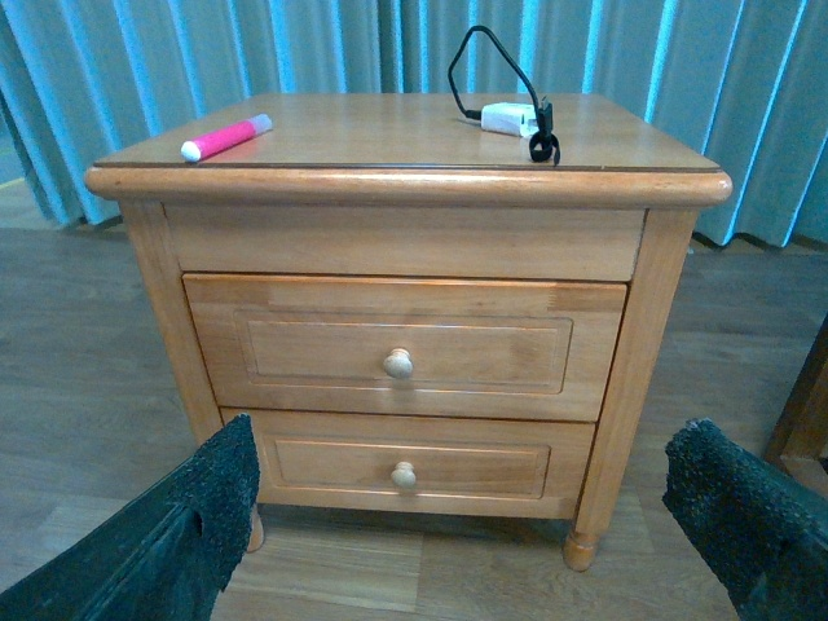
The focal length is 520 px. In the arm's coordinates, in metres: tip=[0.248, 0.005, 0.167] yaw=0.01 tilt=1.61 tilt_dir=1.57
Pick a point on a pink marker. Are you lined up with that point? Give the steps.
Pink marker: pixel (227, 137)
Spot straight below the gripper: below the image
Error right in the image ≈ -0.162 m
Error up in the image ≈ 0.367 m
Image right, in the arm's axes = (cos(yaw), sin(yaw)) = (cos(0.01), sin(0.01)) = (1.000, 0.010)
Image up, in the arm's axes = (-sin(yaw), cos(yaw)) = (-0.010, 1.000)
Move = error right · image right + error up · image up = -0.162 · (1.000, 0.010) + 0.367 · (-0.010, 1.000) = (-0.166, 0.365) m
Goal = tip + move = (0.248, 0.005) + (-0.166, 0.365) = (0.082, 0.370) m
Length of the move = √((-0.166)² + 0.365²) = 0.401 m
Lined up (within 0.02 m)? 0.401 ≥ 0.02, so no
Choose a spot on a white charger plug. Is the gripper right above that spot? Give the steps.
White charger plug: pixel (511, 119)
Spot straight below the gripper: below the image
Error right in the image ≈ 0.079 m
Error up in the image ≈ 0.406 m
Image right, in the arm's axes = (cos(yaw), sin(yaw)) = (cos(0.01), sin(0.01)) = (1.000, 0.010)
Image up, in the arm's axes = (-sin(yaw), cos(yaw)) = (-0.010, 1.000)
Move = error right · image right + error up · image up = 0.079 · (1.000, 0.010) + 0.406 · (-0.010, 1.000) = (0.075, 0.407) m
Goal = tip + move = (0.248, 0.005) + (0.075, 0.407) = (0.323, 0.412) m
Length of the move = √(0.075² + 0.407²) = 0.414 m
Lined up (within 0.02 m)? 0.414 ≥ 0.02, so no
